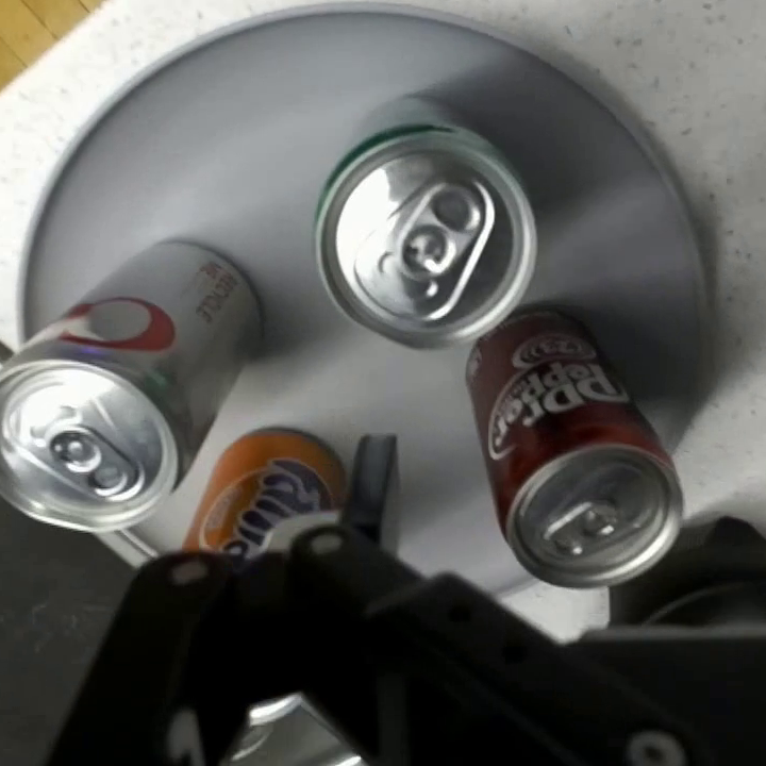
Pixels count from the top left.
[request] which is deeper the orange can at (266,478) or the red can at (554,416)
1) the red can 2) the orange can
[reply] 2
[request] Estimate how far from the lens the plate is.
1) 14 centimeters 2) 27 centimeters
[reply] 2
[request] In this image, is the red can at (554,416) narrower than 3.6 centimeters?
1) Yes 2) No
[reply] 2
